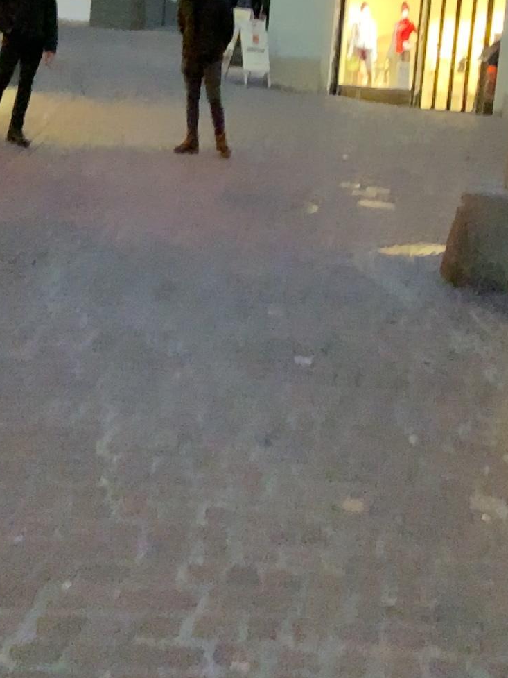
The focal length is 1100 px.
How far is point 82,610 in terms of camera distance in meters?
2.44

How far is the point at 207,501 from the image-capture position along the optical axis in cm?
305

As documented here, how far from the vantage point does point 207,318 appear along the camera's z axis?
15.8 feet

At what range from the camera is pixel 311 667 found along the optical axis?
2.32 meters

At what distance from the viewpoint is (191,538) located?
111 inches

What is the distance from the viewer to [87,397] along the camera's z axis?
3.72 meters

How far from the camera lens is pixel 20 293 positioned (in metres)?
4.87

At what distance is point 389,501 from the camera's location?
3208 millimetres
